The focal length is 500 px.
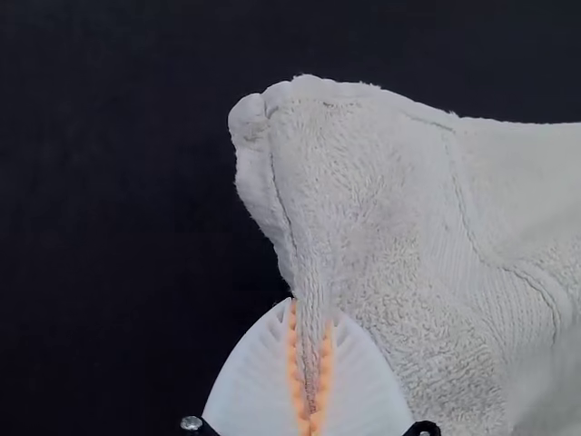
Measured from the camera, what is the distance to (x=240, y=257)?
18.9cm

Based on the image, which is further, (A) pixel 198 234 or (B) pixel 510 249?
(A) pixel 198 234

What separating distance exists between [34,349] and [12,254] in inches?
1.66

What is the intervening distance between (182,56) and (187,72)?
0.43 inches

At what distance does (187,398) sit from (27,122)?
0.490 ft

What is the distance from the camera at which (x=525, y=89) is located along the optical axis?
0.797 feet

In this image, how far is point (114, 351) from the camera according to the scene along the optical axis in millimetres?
169

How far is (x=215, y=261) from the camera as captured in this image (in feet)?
0.61

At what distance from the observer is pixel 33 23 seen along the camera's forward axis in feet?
0.73

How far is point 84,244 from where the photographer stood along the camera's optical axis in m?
0.18

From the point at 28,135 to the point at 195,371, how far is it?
0.14m

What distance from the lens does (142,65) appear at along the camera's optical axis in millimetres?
218

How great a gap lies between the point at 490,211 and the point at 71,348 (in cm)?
16.1

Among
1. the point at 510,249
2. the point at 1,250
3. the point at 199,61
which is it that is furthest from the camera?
the point at 199,61

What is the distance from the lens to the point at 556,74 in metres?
0.25

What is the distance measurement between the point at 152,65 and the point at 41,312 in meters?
0.12

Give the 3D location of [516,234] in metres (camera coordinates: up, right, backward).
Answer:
(-0.003, 0.067, -0.154)

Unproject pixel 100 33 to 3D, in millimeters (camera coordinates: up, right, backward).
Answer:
(102, -112, -224)

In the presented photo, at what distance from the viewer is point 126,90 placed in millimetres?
211

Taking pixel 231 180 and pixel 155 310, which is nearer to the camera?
pixel 155 310

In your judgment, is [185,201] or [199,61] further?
[199,61]

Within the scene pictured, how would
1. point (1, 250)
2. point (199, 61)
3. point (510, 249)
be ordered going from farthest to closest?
point (199, 61) → point (1, 250) → point (510, 249)

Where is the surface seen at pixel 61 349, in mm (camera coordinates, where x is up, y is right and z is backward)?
(-47, -98, -166)
